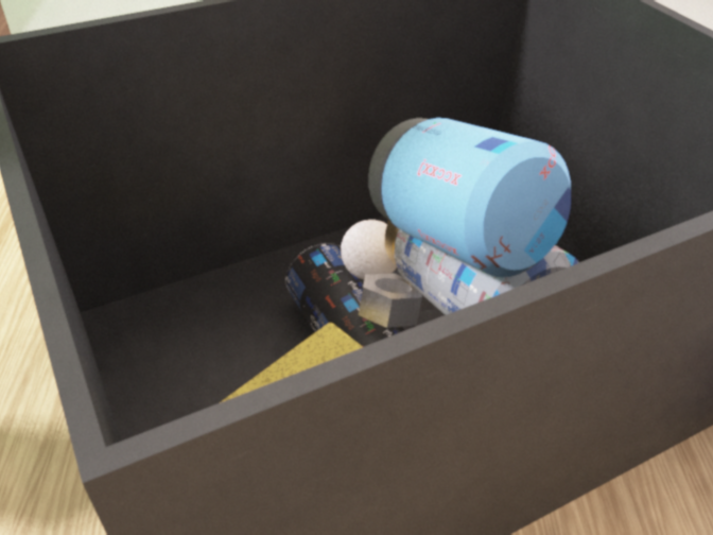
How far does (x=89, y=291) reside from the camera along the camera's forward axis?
521 mm

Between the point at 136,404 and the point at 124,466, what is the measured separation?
288 millimetres

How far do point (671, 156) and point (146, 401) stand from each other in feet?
1.280

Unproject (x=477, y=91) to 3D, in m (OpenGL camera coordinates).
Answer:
(0.102, 0.147, -0.584)

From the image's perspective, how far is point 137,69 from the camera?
1.414ft

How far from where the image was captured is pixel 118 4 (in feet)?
7.827

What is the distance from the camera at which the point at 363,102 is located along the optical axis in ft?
1.748

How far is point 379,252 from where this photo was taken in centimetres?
47.1

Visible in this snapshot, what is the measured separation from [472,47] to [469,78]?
0.089 feet

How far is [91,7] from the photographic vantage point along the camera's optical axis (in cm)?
236.1

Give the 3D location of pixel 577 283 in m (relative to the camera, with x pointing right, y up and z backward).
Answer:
(0.082, -0.006, -0.258)

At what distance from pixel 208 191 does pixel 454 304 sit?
22.4 centimetres

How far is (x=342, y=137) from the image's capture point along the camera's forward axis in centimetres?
54.5

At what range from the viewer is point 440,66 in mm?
547

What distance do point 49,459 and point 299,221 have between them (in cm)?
26.0

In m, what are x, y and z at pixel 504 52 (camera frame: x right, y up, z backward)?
(0.121, 0.176, -0.570)

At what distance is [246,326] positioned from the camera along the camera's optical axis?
52.5cm
